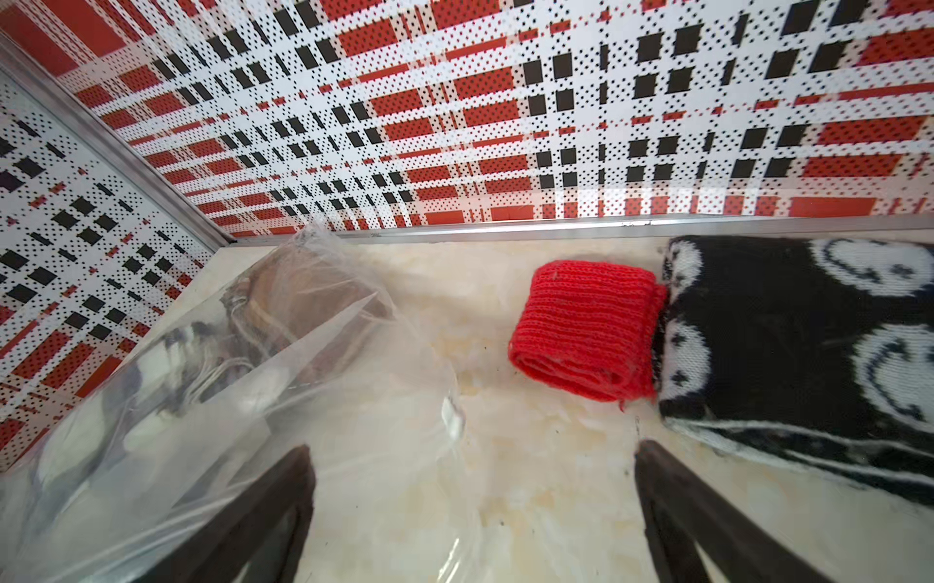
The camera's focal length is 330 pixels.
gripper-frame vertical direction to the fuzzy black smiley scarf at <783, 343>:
Down.
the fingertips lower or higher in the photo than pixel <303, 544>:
Higher.
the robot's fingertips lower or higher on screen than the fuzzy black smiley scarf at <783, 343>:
Lower.
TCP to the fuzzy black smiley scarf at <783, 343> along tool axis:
13 centimetres.
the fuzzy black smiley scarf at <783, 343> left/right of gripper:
Right.
